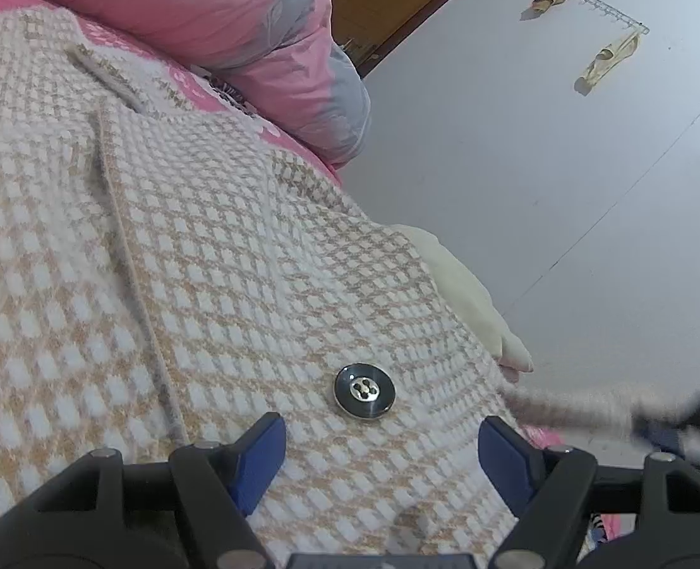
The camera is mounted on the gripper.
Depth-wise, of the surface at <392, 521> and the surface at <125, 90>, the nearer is the surface at <392, 521>.
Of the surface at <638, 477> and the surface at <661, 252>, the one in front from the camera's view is the surface at <638, 477>.
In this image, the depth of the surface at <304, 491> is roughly 145 mm.
